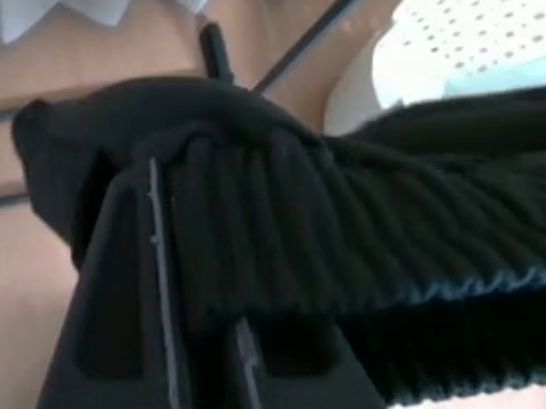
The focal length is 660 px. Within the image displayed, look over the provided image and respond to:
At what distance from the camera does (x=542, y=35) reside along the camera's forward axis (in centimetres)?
133.1

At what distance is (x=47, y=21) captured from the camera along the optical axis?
129.9cm

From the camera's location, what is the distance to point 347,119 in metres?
1.29

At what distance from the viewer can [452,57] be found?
1.47 metres

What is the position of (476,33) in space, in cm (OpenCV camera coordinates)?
(38.1, -33.1, 139.1)

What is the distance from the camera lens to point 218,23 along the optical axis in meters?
1.42

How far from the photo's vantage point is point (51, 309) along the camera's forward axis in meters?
1.18

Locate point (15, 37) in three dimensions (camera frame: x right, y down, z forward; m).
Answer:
(-0.499, -0.329, 1.226)

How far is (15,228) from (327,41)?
78.3 centimetres

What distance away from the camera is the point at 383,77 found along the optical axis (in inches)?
45.38

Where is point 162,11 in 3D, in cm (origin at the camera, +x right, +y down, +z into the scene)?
(-23.4, -41.0, 139.0)

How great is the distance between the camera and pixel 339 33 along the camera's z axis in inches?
59.77

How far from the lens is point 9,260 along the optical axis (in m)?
1.18
